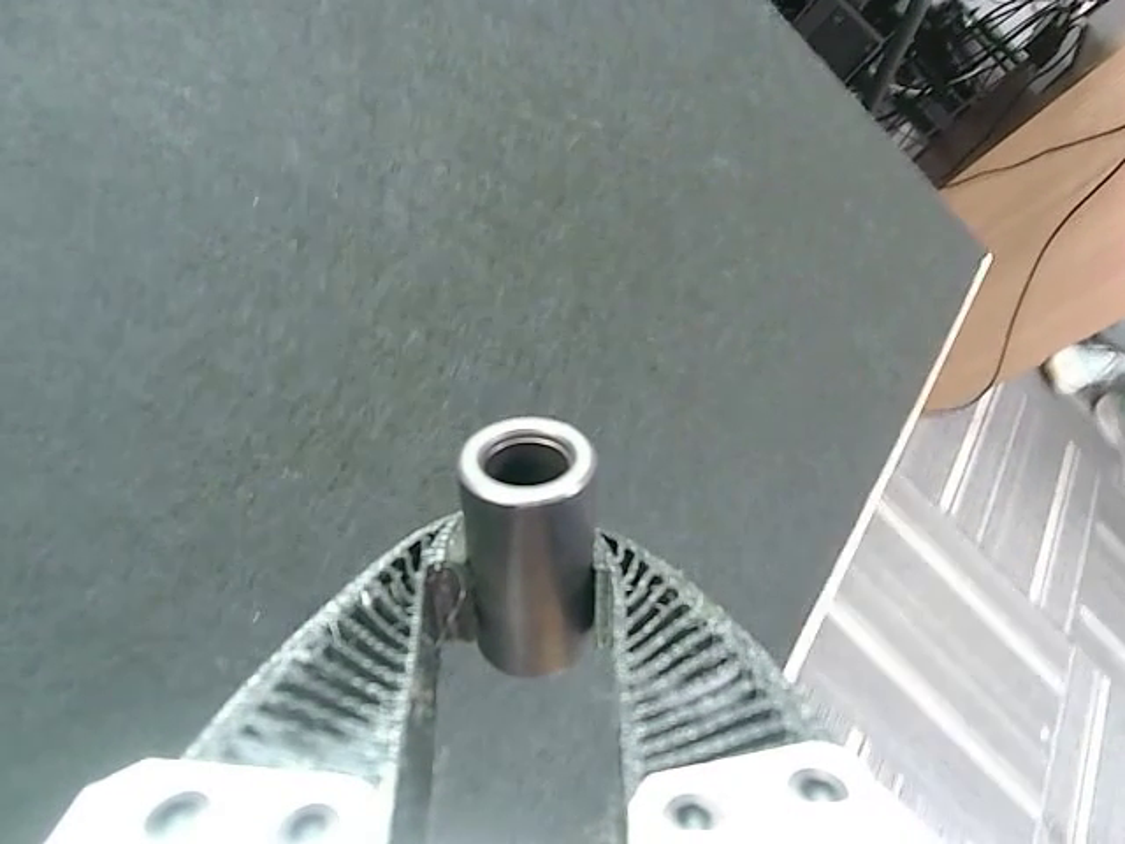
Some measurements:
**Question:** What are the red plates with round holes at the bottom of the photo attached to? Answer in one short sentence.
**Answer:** The plates are white, not red, and they are attached to the ribbed gripper fingers.

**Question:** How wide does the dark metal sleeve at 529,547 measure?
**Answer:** 1.8 centimeters

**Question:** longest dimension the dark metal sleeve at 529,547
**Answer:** 4.0 centimeters

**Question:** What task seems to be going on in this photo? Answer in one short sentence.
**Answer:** A robot gripper seems to be picking up or placing a hollow metal cylinder over a dark grey surface.

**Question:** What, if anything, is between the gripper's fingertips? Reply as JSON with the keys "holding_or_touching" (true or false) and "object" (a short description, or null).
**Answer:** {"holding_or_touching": true, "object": "shiny hollow metal cylinder"}

